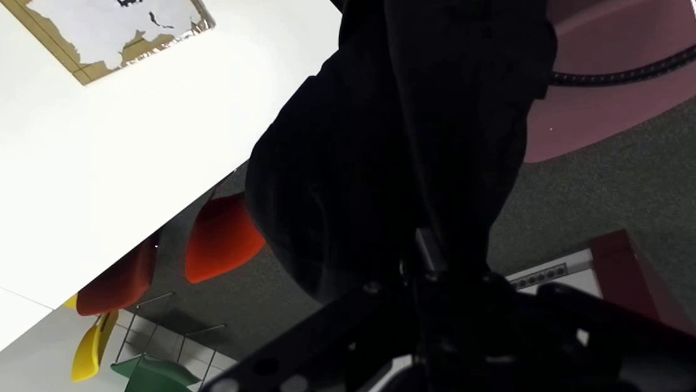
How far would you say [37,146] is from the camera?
907 mm

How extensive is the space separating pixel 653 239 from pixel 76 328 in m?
3.403

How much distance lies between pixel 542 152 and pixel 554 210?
901 mm

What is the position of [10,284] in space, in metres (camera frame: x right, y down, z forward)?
(-1.089, 0.288, 1.399)

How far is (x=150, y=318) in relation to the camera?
317.7 centimetres

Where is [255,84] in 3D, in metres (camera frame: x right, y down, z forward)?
(-0.155, -0.186, 0.725)

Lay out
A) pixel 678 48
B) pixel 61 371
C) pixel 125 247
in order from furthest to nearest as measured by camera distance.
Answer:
pixel 61 371, pixel 125 247, pixel 678 48

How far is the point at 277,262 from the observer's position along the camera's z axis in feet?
8.077

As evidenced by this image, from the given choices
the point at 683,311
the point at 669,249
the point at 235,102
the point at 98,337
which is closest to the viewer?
the point at 235,102

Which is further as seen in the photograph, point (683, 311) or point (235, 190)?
point (683, 311)

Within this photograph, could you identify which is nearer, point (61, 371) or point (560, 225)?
point (560, 225)

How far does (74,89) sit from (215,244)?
0.519 metres

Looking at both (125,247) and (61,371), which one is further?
(61,371)

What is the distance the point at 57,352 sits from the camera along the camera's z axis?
2733 millimetres

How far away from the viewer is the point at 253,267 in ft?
8.296

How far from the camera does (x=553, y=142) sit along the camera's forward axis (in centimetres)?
106.5

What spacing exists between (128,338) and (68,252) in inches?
82.71

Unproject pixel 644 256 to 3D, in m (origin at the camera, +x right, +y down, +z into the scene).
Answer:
(1.386, 0.283, 1.977)

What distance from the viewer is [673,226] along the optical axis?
185.6 centimetres

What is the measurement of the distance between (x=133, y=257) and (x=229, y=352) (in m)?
2.462

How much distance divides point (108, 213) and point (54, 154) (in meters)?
0.189

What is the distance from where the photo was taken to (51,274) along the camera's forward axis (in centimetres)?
131.7

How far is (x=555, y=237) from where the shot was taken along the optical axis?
200.0 centimetres
